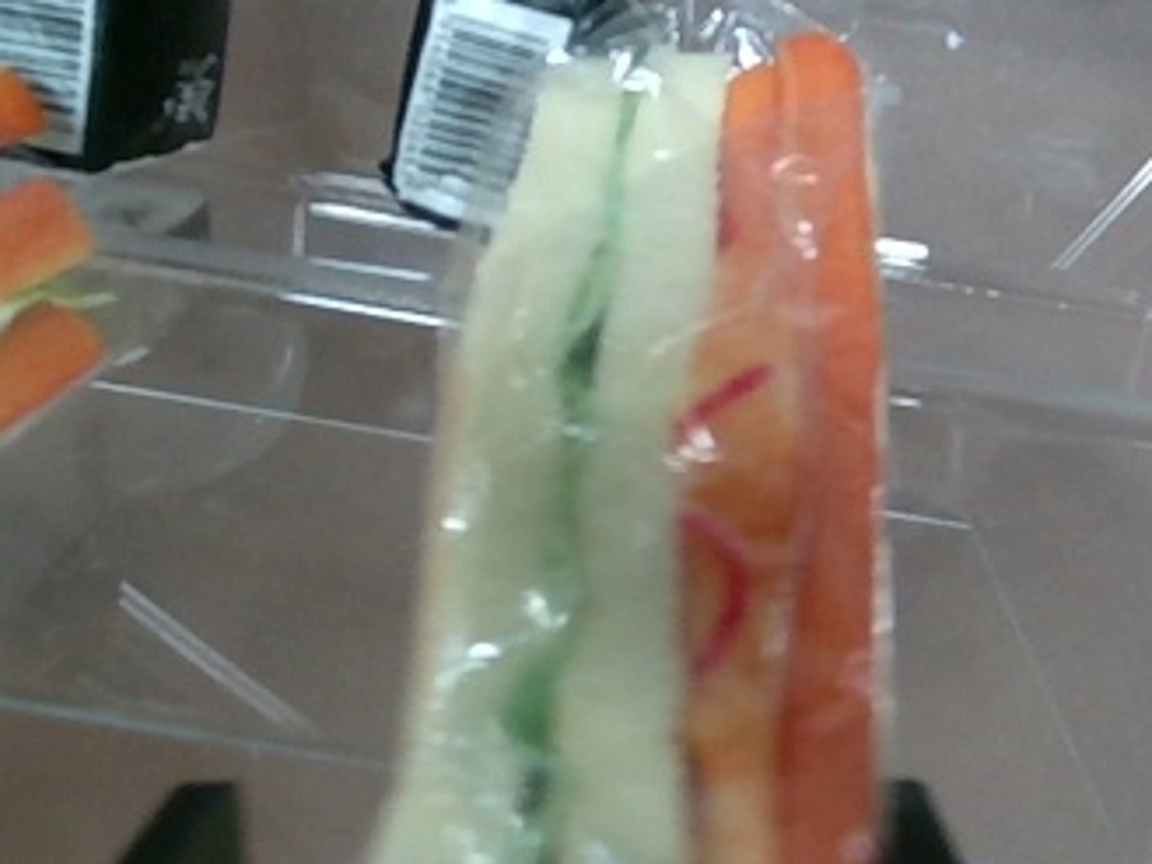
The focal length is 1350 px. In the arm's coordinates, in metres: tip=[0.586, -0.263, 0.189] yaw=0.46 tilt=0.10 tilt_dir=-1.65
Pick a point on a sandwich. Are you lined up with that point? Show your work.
Sandwich: at (635, 666)
Going straight down, the gripper lands at: (560, 818)
Offset right in the image ≈ 0.010 m
Offset up in the image ≈ 0.027 m
Image right, in the arm's axes = (cos(yaw), sin(yaw)) = (cos(0.46), sin(0.46)) = (0.896, 0.444)
Image up, in the arm's axes = (-sin(yaw), cos(yaw)) = (-0.444, 0.896)
Move = offset right · image right + offset up · image up = 0.010 · (0.896, 0.444) + 0.027 · (-0.444, 0.896) = (-0.003, 0.029) m
New position = tip + move = (0.586, -0.263) + (-0.003, 0.029) = (0.583, -0.234) m
Length of the move = √((-0.003)² + 0.029²) = 0.029 m
Lined up (within 0.02 m)? 0.029 ≥ 0.02, so no
